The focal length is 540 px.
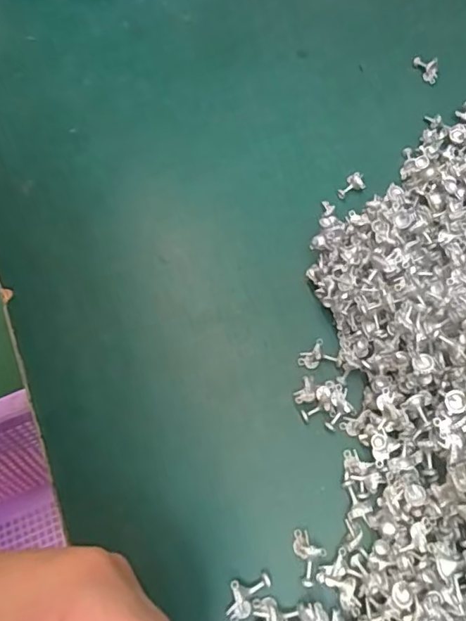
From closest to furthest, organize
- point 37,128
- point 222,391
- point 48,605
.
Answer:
point 48,605 → point 222,391 → point 37,128

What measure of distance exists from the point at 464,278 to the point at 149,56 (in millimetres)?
247

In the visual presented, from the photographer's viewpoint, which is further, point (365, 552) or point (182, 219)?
point (182, 219)

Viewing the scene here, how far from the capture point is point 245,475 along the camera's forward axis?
0.809ft

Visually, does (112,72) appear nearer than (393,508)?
No

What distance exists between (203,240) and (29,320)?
0.309 ft

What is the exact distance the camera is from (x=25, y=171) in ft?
1.02

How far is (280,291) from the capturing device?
27.9 centimetres

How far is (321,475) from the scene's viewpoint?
0.804ft

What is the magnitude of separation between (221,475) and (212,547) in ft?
0.09

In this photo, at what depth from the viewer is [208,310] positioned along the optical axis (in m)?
0.28

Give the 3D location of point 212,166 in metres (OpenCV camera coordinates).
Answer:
(-0.010, -0.085, 0.309)

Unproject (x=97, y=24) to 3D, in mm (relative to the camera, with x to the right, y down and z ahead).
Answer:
(-88, -191, 354)

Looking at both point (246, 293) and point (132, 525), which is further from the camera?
point (246, 293)

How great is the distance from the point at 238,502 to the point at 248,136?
0.656ft

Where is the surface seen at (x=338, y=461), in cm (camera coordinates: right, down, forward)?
(4.9, 6.6, 24.6)

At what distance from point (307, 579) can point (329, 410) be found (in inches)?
2.65

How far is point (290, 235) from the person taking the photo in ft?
0.96

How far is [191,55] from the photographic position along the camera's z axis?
340mm

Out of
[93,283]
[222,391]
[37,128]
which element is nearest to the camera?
[222,391]

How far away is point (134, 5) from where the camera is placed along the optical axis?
357 mm

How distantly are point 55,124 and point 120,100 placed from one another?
1.61 inches

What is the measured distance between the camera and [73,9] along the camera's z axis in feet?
1.17
